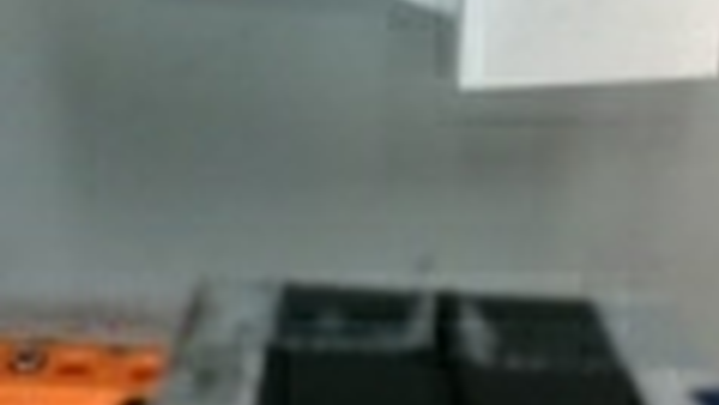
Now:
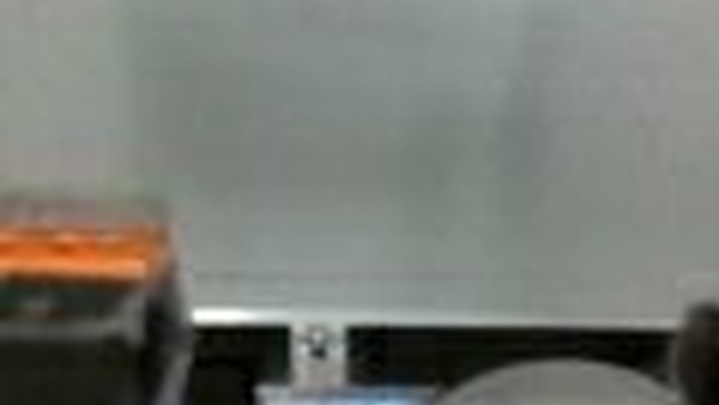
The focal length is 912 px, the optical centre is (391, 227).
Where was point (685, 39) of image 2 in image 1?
out of view
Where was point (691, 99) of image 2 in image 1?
out of view
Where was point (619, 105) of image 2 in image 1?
out of view
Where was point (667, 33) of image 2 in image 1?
out of view
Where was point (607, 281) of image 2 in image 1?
out of view
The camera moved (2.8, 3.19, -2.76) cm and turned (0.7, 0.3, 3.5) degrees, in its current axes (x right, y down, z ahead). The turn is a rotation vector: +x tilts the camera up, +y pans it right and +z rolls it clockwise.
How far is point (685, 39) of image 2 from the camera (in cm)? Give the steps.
Match in image 1: out of view, so can't triangulate
Depth ~ 20.9 cm
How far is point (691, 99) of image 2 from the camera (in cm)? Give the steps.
Match in image 1: out of view, so can't triangulate
Depth ~ 21.5 cm
